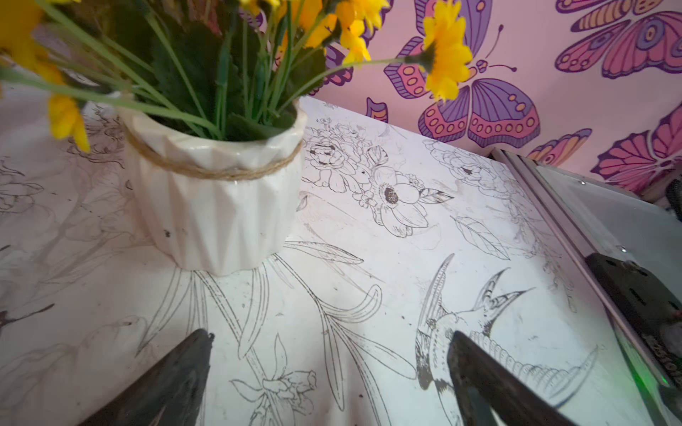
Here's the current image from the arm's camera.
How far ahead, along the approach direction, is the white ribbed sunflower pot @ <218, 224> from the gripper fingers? Approximately 38 millimetres
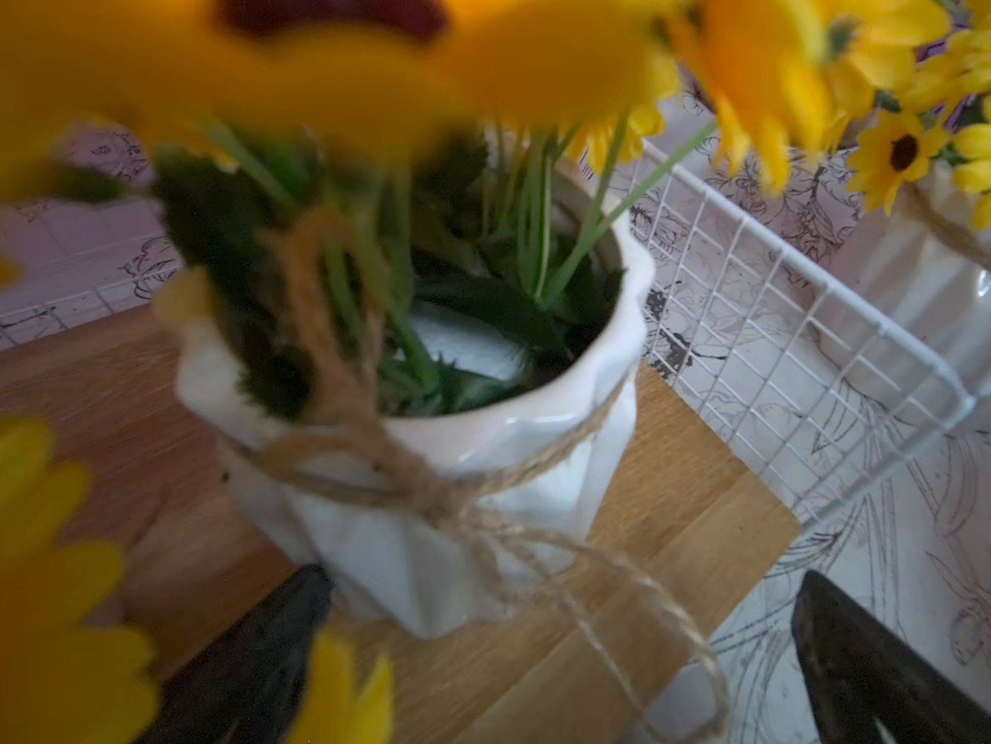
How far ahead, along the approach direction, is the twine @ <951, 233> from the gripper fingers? Approximately 93 millimetres
